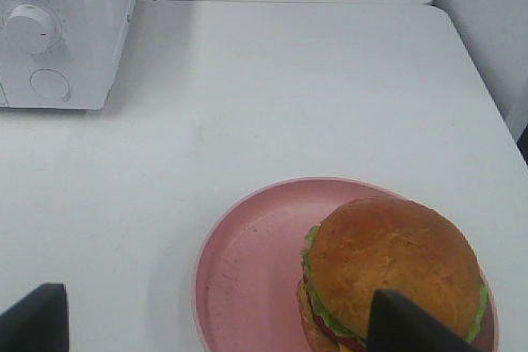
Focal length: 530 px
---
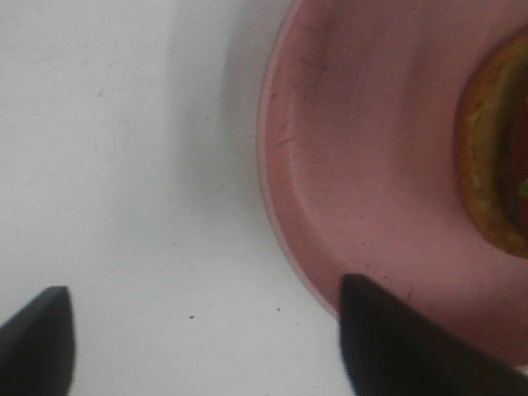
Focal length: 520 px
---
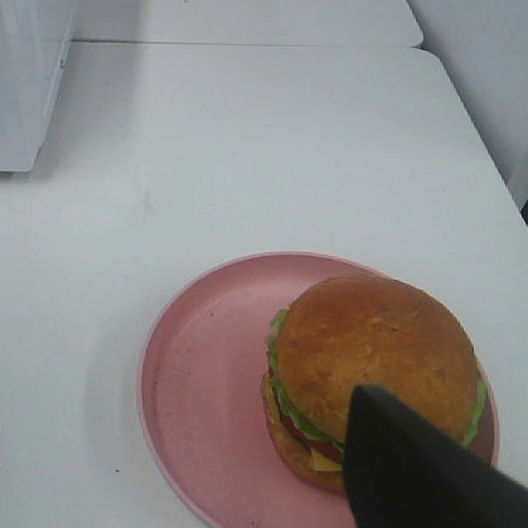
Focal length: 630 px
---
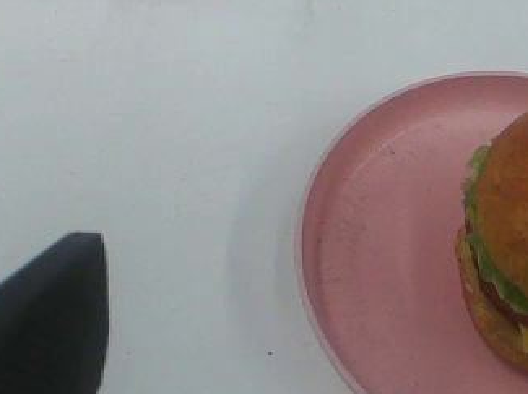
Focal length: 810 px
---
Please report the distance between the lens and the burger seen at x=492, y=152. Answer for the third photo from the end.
About 20.4 centimeters

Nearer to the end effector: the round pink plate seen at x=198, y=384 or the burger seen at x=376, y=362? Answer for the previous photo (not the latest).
The burger

